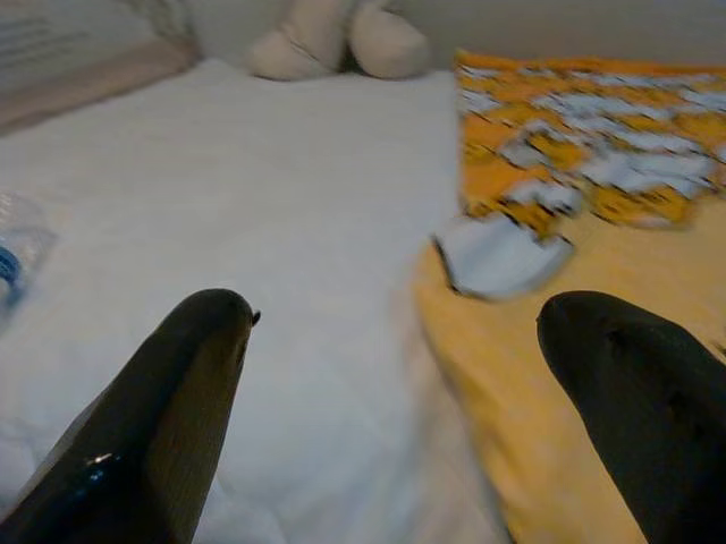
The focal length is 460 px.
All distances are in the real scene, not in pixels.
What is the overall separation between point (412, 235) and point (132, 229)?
321 mm

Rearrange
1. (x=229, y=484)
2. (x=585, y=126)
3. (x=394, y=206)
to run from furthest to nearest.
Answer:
(x=585, y=126), (x=394, y=206), (x=229, y=484)

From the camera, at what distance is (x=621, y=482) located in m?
0.079

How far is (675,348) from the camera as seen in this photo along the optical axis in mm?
70

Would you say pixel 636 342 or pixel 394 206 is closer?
pixel 636 342

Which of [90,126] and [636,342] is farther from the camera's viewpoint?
[90,126]

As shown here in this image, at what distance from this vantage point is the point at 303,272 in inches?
17.37

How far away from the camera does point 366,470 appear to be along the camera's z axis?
0.289 metres

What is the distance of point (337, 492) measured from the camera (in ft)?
0.929

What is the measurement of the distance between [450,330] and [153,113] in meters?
0.856

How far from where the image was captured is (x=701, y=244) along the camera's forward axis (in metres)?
0.433

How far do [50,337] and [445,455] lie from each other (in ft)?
1.100

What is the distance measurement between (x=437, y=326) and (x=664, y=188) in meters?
0.395

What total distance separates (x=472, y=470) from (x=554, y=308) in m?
0.224

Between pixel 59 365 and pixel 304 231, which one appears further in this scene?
pixel 304 231

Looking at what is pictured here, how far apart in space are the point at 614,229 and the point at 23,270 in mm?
598

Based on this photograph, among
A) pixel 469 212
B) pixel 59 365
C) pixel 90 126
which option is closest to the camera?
pixel 59 365

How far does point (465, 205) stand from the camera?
1.723 ft

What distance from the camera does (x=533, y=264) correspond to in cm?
39.9

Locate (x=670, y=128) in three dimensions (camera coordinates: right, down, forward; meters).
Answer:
(0.510, -0.233, 0.743)

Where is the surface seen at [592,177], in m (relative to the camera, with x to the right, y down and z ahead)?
(0.289, -0.116, 0.565)

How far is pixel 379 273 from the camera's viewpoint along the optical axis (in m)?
0.433

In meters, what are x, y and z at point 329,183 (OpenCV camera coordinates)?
(-0.041, -0.117, 0.617)
